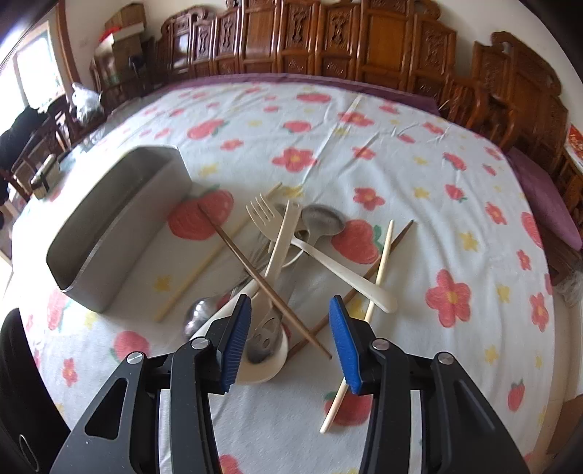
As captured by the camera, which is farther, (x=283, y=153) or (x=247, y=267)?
(x=283, y=153)

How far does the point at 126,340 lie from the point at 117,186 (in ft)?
0.713

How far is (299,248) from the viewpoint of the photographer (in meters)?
0.198

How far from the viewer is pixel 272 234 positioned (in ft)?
0.674

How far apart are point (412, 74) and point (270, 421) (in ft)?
4.158

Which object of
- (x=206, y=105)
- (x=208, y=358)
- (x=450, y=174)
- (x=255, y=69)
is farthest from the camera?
(x=255, y=69)

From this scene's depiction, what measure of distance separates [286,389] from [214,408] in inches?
2.25

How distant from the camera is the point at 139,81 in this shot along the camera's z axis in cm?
109.2

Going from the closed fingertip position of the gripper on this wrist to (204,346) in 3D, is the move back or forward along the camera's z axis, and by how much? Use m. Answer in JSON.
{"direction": "back", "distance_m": 0.060}

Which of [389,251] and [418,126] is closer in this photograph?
[389,251]

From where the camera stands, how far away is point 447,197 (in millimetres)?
236

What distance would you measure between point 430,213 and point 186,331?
0.905 feet

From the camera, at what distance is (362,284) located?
0.561ft

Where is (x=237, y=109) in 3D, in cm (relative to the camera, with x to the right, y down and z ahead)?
(-11.2, -28.8, 40.2)

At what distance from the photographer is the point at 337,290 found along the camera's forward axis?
0.583 feet

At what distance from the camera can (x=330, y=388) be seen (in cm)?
13.5

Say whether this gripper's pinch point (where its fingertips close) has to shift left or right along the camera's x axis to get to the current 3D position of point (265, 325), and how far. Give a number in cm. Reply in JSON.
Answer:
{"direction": "left", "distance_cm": 1.9}

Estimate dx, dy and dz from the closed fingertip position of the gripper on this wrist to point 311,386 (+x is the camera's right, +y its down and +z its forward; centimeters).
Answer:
(1.4, 6.3, 0.7)

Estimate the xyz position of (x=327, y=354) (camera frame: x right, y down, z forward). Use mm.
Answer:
(27, 79, 149)

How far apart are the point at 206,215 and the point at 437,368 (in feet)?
0.775

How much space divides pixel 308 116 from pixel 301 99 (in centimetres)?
10.3

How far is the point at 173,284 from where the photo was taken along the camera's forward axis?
0.610ft

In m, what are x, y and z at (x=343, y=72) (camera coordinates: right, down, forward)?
(0.269, -0.883, 0.868)

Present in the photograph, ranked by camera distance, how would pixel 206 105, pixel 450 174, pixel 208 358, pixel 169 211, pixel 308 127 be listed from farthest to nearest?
pixel 206 105 > pixel 308 127 > pixel 450 174 > pixel 169 211 > pixel 208 358

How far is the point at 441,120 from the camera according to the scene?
38.6 cm

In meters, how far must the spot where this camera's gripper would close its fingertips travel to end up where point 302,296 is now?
0.048

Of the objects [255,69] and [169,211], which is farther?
[255,69]
